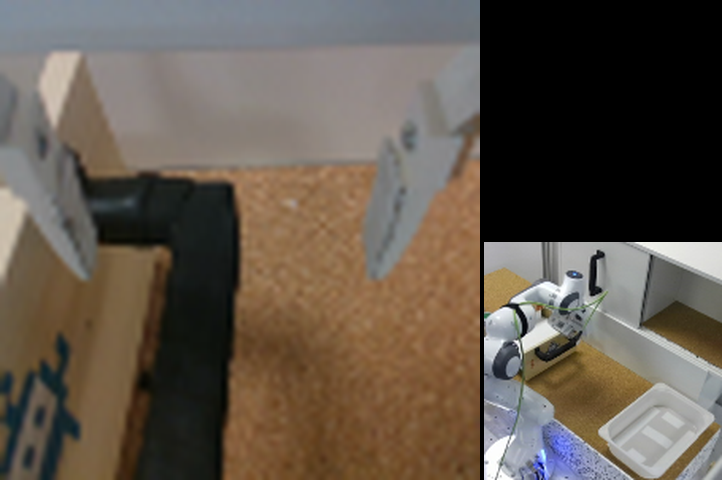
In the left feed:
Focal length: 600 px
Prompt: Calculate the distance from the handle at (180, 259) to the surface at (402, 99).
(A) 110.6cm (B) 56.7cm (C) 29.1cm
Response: C

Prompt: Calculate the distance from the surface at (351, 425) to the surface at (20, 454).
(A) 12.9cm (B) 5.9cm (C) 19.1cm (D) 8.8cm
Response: C

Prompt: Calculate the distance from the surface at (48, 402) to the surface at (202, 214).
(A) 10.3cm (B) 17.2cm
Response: A

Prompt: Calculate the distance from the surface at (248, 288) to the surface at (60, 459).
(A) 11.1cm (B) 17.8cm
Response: B

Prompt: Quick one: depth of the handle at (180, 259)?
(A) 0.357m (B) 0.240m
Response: B

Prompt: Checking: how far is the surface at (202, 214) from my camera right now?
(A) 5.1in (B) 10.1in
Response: B

